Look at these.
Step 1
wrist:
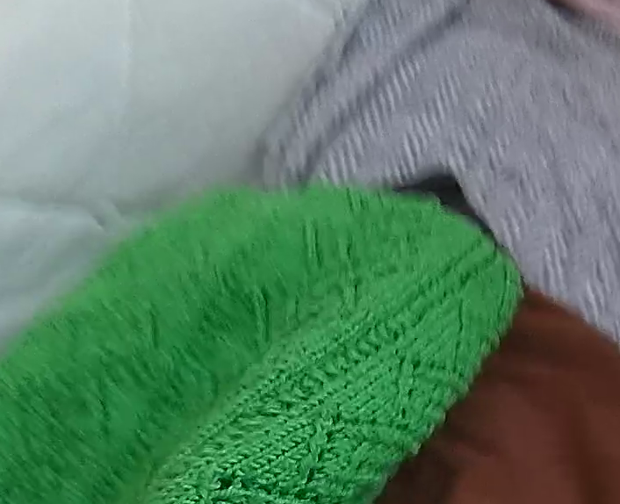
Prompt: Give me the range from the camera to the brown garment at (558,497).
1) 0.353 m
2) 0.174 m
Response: 2)

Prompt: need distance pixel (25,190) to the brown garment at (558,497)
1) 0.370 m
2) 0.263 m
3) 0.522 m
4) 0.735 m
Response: 2)

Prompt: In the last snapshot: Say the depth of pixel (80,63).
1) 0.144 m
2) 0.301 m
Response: 2)

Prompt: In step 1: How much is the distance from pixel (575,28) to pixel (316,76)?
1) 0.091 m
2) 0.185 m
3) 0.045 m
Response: 2)

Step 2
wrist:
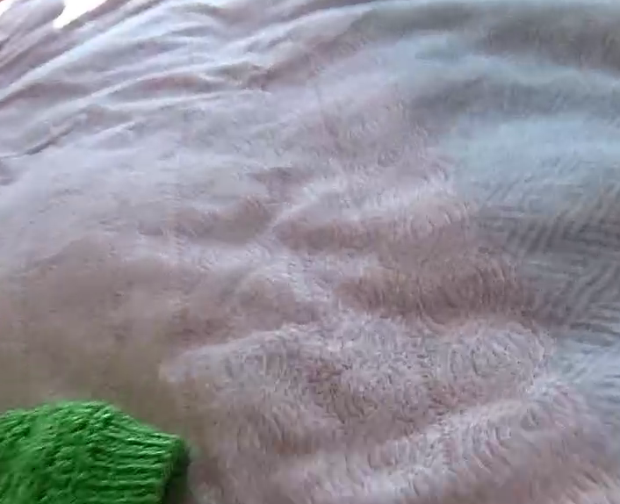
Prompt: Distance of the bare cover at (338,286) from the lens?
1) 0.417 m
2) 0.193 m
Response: 2)

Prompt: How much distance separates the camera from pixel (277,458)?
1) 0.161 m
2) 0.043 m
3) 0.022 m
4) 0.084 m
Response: 1)

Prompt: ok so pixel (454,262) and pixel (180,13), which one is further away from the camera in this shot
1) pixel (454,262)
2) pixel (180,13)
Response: 2)

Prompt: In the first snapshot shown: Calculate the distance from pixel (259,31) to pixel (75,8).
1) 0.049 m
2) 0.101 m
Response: 2)

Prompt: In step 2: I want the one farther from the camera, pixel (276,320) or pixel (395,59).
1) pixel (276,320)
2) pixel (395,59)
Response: 2)

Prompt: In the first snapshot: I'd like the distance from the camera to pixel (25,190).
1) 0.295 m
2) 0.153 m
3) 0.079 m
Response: 1)

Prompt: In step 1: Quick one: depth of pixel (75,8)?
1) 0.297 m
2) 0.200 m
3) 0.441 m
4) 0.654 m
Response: 1)

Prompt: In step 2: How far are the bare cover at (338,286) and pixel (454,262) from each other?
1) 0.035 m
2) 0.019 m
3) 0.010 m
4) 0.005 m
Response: 1)

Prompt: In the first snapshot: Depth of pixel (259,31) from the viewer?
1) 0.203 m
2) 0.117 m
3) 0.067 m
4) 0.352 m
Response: 4)

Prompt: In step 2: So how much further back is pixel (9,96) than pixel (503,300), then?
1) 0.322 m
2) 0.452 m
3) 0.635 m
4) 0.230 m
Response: 1)

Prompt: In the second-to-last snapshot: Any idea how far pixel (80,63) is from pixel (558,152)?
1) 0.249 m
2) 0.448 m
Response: 1)

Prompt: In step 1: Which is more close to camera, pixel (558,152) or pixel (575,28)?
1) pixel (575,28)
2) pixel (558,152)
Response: 2)

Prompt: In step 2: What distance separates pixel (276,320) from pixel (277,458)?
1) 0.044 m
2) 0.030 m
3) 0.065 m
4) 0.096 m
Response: 1)

